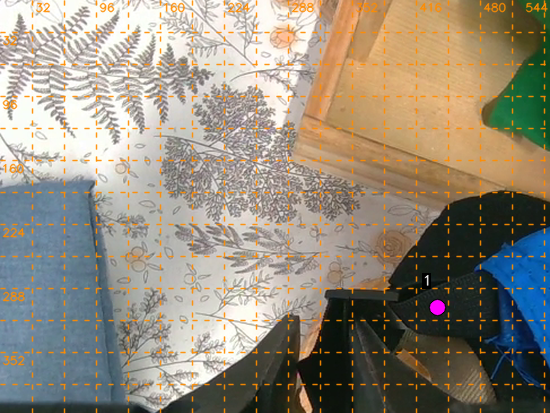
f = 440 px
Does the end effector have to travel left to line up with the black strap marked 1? No
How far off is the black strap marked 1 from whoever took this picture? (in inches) Somewhere near 4.7 inches.
